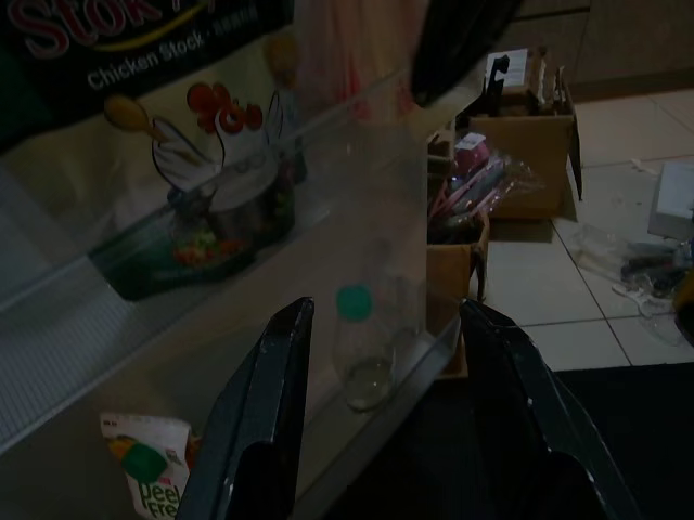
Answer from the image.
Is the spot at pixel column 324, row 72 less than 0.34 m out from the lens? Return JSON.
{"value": true}
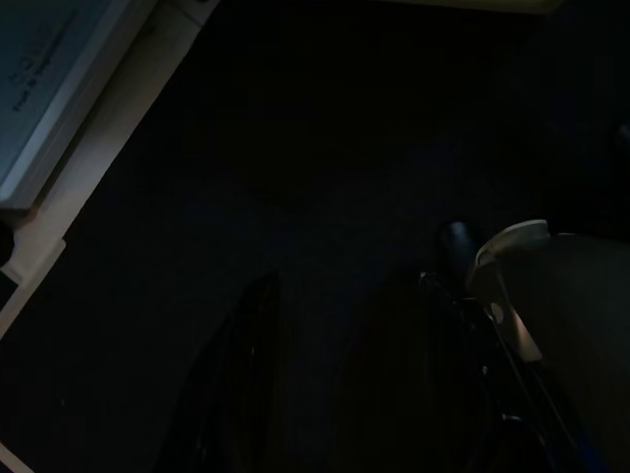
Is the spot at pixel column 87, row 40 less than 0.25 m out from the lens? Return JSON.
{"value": false}
